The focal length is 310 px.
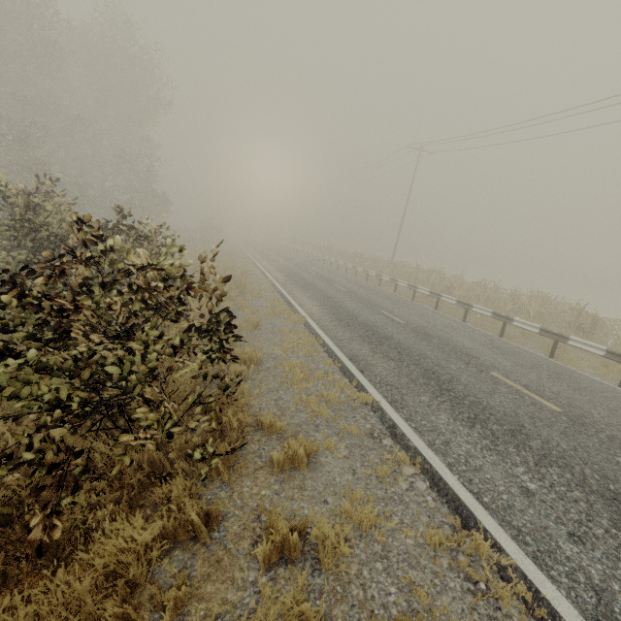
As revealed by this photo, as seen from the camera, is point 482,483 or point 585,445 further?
point 585,445

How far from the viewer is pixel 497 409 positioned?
610 cm

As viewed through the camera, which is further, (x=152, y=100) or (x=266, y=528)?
(x=152, y=100)

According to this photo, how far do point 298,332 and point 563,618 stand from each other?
306 inches

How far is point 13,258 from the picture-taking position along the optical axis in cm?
715

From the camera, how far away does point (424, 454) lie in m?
4.71

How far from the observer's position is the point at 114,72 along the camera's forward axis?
88.4ft

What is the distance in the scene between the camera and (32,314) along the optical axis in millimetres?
3250

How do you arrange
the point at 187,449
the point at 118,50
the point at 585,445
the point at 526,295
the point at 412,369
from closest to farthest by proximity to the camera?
the point at 187,449
the point at 585,445
the point at 412,369
the point at 526,295
the point at 118,50

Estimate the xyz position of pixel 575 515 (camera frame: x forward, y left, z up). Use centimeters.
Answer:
(382, -327, -253)

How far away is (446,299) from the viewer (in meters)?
15.1

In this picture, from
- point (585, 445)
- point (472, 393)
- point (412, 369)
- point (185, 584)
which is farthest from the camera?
point (412, 369)

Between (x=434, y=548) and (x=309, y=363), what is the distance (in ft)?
14.7

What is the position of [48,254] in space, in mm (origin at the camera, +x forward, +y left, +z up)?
(2848, 2407, 512)

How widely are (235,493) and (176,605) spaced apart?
1220 millimetres

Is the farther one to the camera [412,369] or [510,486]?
[412,369]

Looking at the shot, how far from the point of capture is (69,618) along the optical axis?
260 centimetres

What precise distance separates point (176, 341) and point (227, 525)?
2.09 meters

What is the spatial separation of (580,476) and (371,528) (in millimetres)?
3337

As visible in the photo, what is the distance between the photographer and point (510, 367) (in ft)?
28.0

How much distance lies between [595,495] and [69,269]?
23.2 feet

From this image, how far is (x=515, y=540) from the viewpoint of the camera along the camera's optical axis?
11.3 ft

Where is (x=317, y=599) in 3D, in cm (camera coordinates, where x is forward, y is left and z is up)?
(281, -7, -261)
